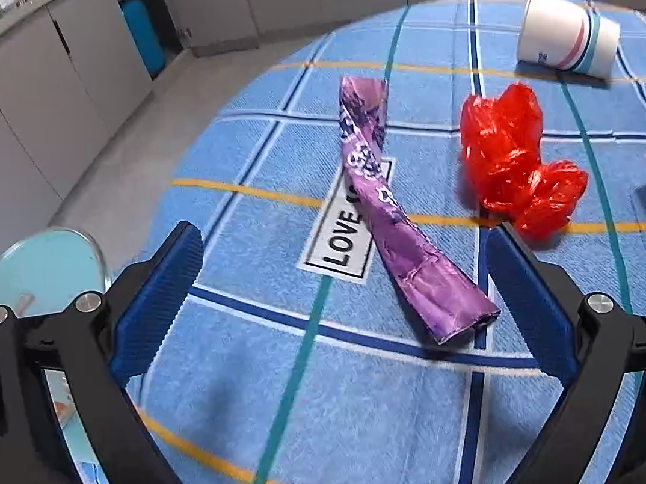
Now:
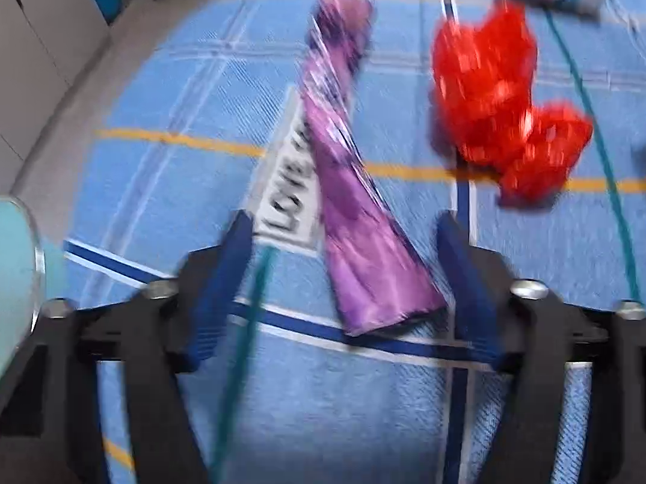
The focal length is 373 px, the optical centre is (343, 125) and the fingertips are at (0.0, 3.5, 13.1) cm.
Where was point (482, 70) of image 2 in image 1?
[498, 136]
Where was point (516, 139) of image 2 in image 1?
[526, 193]
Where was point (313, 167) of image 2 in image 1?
[361, 214]
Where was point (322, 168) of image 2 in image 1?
[372, 214]
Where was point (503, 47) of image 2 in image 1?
[515, 118]
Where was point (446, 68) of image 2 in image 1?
[470, 134]
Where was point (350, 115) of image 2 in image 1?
[391, 174]
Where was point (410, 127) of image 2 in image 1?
[441, 183]
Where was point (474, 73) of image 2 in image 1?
[492, 139]
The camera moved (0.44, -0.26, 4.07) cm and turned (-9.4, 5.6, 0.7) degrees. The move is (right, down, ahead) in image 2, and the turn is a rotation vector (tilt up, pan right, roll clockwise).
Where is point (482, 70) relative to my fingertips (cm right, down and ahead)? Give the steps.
Match in image 1: (498, 136)
Lens distortion: too large to triangulate
Depth: about 14.5 cm
Right of the camera: about 5.8 cm
Down from the camera: about -2.3 cm
Offset = (right, down, depth) - fingertips = (5.8, -2.3, 14.5) - (0.0, 3.5, 13.1) = (5.8, -5.8, 1.4) cm
If I closed now, would that point be between the fingertips? no
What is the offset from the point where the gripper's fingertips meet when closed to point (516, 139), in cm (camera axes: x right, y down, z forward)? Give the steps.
Match in image 1: (526, 193)
Lens distortion: too large to triangulate
Depth: about 13.9 cm
Right of the camera: about 7.0 cm
Down from the camera: about 0.6 cm
Offset = (right, down, depth) - fingertips = (7.0, 0.6, 13.9) - (0.0, 3.5, 13.1) = (7.0, -2.9, 0.8) cm
If I closed now, would that point be between the fingertips? no
